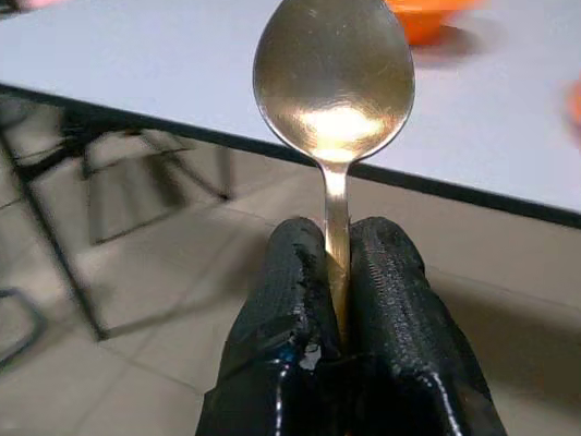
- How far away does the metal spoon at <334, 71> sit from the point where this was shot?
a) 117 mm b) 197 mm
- a
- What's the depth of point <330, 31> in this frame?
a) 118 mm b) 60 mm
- a
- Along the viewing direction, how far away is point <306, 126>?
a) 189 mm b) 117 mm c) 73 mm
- b
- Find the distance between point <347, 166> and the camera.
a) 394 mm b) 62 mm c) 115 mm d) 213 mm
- c
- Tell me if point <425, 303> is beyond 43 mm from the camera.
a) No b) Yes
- b
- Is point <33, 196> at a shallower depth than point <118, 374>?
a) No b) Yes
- b
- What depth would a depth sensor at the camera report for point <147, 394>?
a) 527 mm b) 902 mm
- b
